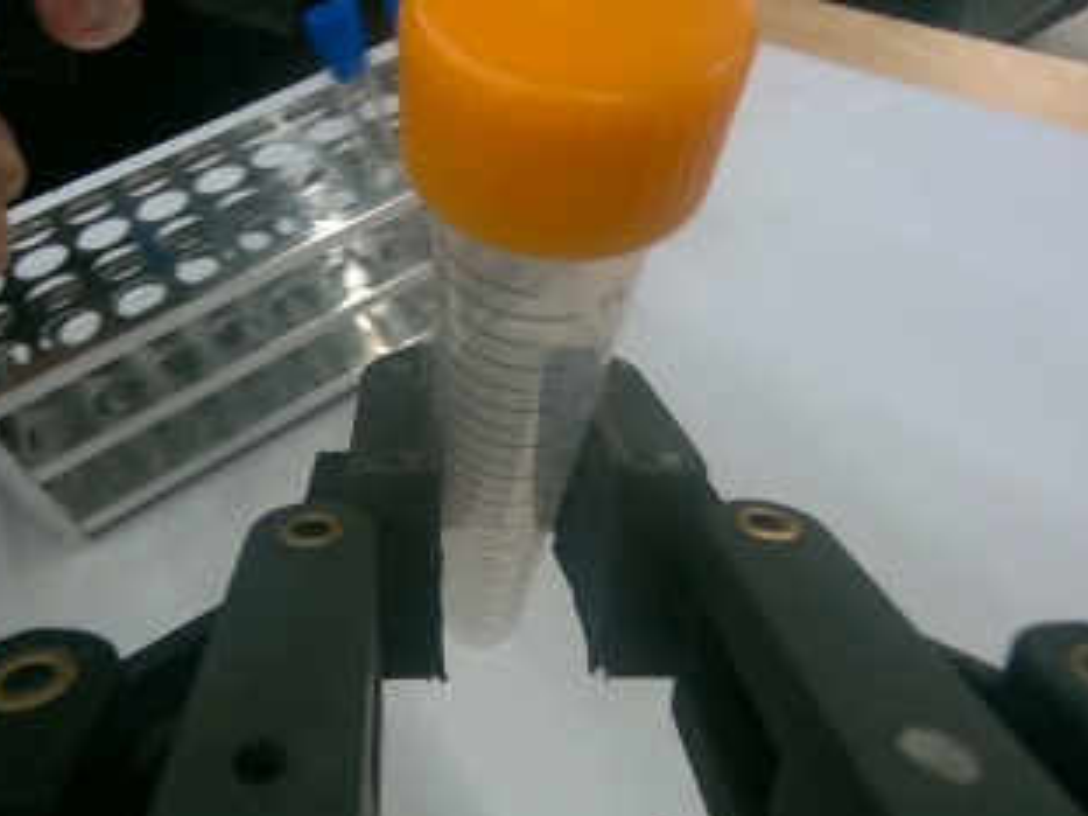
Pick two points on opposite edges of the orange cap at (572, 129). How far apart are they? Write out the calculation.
True size: about 2.1 cm
Opposite edges: (404, 129), (725, 129)
Apparent size = 725 - 404 = 321 px
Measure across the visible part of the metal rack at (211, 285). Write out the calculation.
True size: about 12.0 cm
Opposite edges: (106, 175), (257, 436)
Apparent size = sqrt((257 - 106)^2 + (436 - 175)^2) = 302 px
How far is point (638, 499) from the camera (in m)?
0.08
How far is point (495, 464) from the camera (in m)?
0.08
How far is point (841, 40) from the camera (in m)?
0.45
